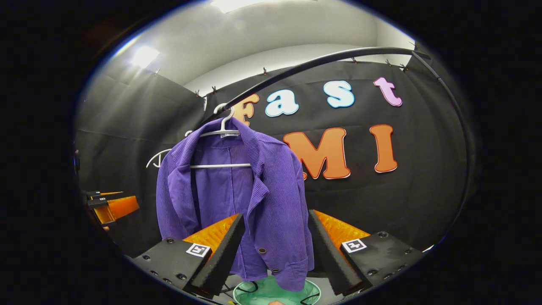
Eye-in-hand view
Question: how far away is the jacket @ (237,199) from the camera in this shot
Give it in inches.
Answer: approx. 13.6 in

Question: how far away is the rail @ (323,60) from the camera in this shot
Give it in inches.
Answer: approx. 7.2 in

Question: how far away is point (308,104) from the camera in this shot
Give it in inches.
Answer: approx. 32.6 in

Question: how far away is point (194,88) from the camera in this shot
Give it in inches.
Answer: approx. 77.7 in

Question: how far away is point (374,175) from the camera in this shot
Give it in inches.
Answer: approx. 23.5 in

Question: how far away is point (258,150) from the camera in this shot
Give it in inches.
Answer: approx. 12.4 in

